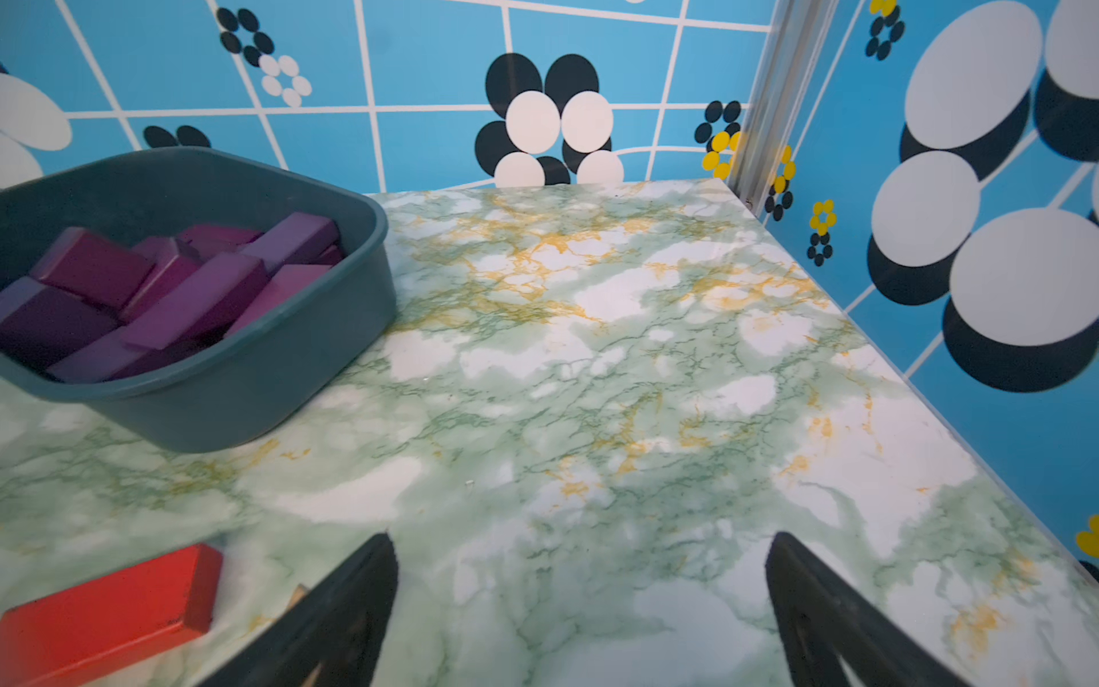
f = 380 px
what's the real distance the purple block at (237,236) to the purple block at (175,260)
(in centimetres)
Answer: About 9.9 centimetres apart.
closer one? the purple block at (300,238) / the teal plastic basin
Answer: Looks like the teal plastic basin.
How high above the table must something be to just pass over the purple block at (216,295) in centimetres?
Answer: Its top is 5.5 centimetres up.
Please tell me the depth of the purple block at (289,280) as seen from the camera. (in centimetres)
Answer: Somewhere near 21.9 centimetres.
